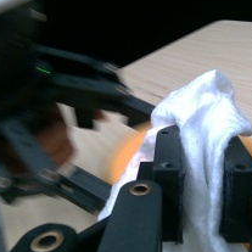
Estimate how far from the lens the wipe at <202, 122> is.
~8.8 cm.
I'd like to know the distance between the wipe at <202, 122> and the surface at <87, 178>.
~7.9 cm.
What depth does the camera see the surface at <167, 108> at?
~10.6 cm.
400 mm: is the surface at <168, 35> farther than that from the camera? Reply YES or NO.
YES.
